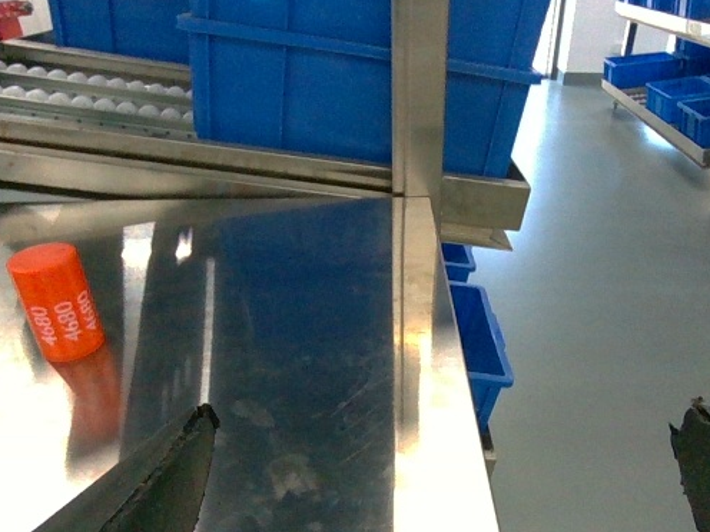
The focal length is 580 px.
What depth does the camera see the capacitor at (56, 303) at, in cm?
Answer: I'd say 43.7 centimeters.
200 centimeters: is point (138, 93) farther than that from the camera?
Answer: no
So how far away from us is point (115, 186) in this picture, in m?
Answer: Somewhere near 0.791 meters.
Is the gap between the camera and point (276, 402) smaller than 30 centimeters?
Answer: no
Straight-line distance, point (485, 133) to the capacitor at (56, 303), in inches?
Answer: Around 22.9 inches.
